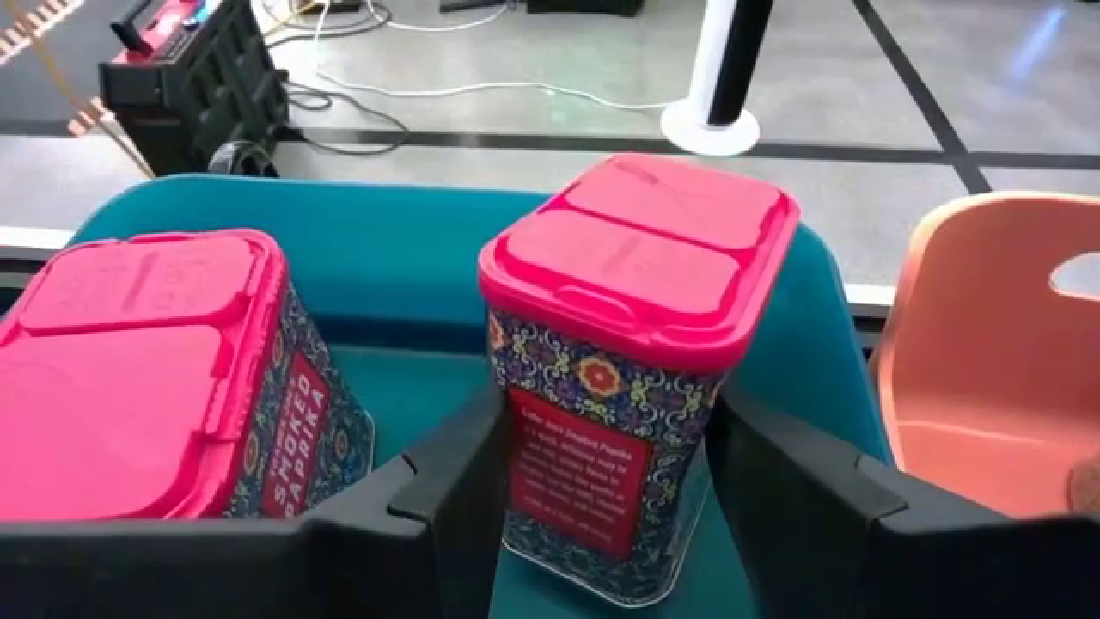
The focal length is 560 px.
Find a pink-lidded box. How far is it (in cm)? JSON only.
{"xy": [628, 275], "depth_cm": 8.9}
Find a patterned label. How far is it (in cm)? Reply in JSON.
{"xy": [578, 461], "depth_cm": 10.5}
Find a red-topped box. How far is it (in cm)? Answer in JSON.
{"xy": [181, 413], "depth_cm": 8.8}
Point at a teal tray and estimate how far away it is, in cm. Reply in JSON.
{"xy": [380, 243], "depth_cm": 15.7}
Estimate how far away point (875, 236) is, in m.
1.46
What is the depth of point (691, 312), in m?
0.08
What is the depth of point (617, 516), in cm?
11.1
